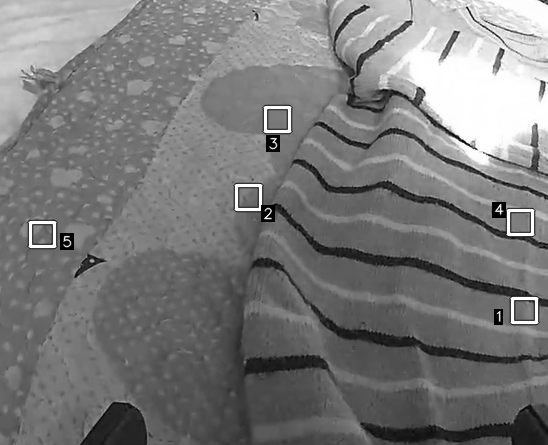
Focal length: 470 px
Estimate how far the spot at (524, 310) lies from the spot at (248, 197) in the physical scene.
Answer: 142 mm
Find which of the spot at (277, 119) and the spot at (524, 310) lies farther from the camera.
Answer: The spot at (277, 119)
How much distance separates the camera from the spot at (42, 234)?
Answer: 194 mm
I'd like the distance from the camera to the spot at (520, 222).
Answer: 227 mm
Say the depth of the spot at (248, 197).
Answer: 232 mm
